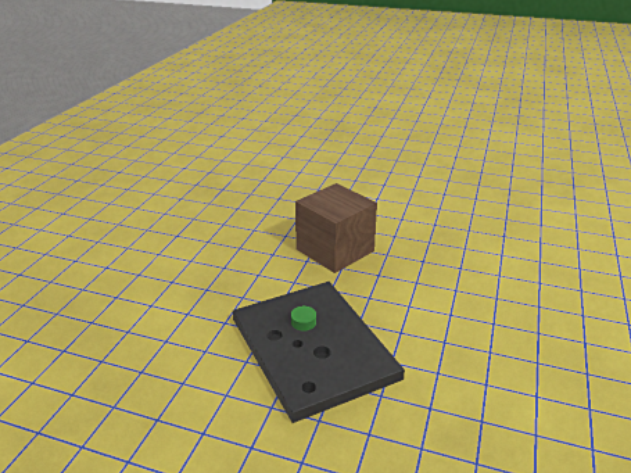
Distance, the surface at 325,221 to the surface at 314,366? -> Roughly 5 inches
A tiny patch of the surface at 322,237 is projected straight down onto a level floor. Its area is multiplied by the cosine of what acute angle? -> Roughly 90°
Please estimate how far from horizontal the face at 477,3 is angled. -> Roughly 90°
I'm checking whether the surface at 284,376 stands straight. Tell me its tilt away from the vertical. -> Roughly 90°
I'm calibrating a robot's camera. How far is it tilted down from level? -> Roughly 33°
